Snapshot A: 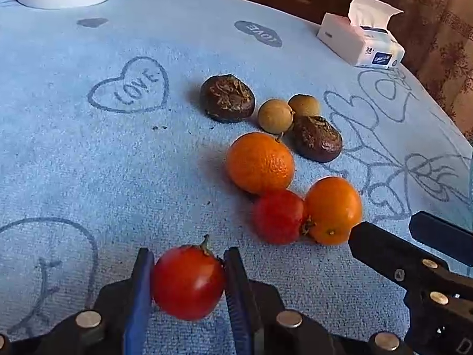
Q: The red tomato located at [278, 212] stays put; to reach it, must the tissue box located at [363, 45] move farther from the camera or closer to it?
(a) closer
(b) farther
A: a
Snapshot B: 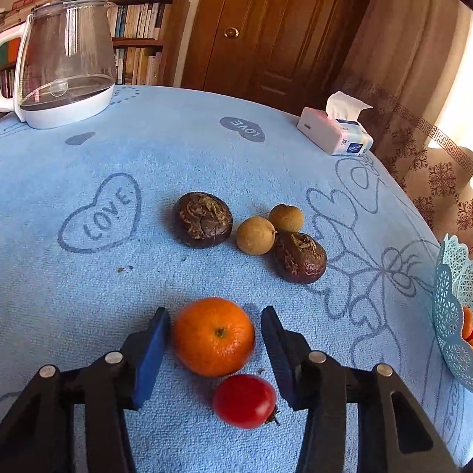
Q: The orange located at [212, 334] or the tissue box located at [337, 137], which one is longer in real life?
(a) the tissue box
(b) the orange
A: a
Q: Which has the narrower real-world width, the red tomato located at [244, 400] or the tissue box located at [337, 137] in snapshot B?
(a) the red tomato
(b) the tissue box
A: a
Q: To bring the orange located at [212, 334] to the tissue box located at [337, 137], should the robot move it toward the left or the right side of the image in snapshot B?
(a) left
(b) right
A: b
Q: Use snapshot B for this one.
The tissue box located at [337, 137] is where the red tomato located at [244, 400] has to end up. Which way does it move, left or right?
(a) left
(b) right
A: b
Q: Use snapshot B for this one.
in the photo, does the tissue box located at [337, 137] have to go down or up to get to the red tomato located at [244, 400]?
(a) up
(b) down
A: b
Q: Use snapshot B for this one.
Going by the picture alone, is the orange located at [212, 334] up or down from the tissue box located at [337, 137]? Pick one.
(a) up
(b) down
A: b
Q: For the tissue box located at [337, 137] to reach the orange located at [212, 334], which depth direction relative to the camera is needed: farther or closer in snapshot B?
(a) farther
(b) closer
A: b
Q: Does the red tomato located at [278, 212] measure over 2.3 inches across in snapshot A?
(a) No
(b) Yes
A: a
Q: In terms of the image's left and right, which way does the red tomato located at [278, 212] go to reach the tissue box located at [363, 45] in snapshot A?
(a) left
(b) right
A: b
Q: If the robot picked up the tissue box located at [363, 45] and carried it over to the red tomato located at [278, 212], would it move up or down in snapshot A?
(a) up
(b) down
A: b
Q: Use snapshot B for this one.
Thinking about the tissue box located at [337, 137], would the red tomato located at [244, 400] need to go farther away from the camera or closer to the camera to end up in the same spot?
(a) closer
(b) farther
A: b
